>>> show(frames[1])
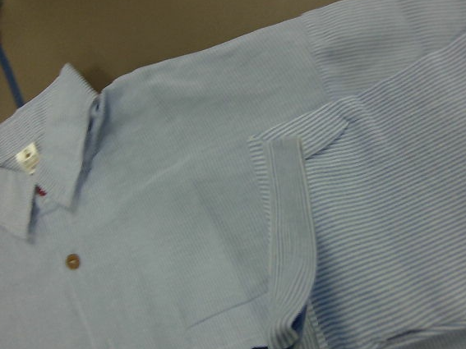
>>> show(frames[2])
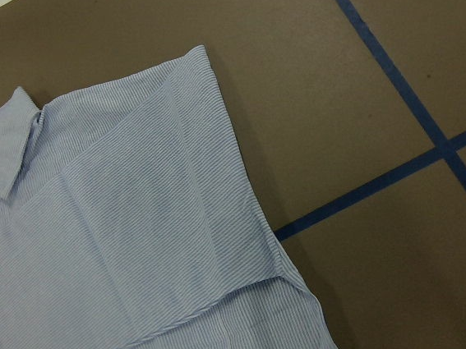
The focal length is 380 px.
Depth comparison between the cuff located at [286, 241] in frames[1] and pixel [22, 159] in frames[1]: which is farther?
pixel [22, 159] in frames[1]
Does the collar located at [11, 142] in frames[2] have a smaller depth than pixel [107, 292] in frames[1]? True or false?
false
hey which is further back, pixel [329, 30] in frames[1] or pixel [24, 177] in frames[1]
pixel [24, 177] in frames[1]
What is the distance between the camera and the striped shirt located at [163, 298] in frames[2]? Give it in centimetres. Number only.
32.6
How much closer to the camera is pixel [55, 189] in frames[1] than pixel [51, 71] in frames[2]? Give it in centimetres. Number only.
9.3
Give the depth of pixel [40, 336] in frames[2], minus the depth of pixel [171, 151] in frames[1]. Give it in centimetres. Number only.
5.5
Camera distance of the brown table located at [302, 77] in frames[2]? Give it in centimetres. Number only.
33.3
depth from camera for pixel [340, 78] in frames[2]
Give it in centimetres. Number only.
32.3
